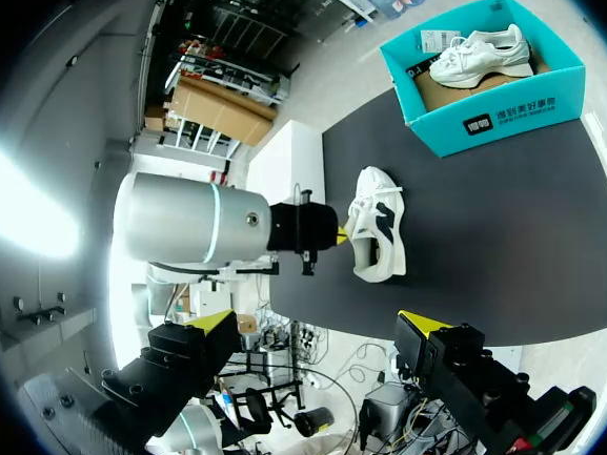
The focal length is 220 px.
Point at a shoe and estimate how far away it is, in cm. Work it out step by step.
Location: (376, 209)
Endpoints: (345, 225), (399, 224)
Apparent size = √((399 - 345)² + (225 - 224)²) = 54 px
True size ≈ 12.7 cm
Depth = focal length · true size / apparent size = 220 · 12.7 / 54 = 51.7 cm
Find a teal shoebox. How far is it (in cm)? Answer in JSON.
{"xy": [456, 120], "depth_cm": 29.8}
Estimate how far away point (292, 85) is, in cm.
294.8
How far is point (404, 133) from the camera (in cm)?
51.5
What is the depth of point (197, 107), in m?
2.69
